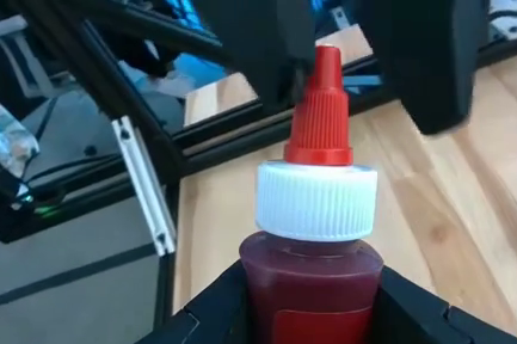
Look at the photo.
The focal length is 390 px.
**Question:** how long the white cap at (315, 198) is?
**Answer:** ~0.026 metres

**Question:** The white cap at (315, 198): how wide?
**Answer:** ~0.015 metres

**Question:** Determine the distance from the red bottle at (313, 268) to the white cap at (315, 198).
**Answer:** ~0.015 metres

